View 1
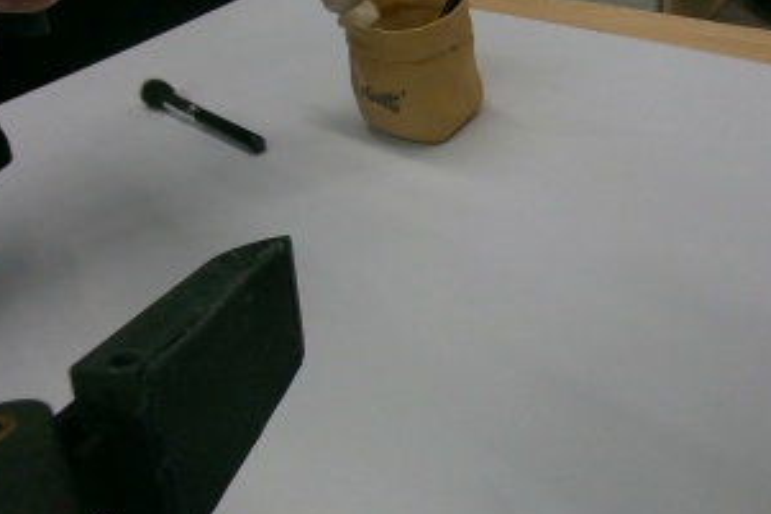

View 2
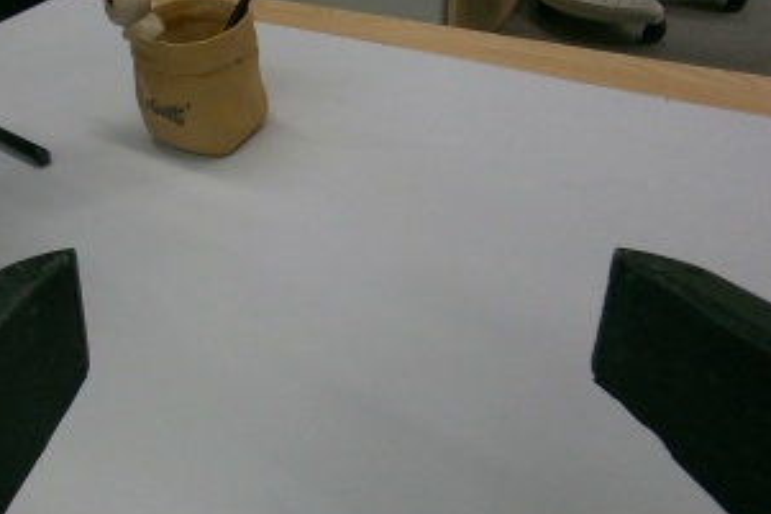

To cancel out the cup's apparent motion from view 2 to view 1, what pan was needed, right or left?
right
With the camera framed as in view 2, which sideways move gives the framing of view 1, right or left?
left
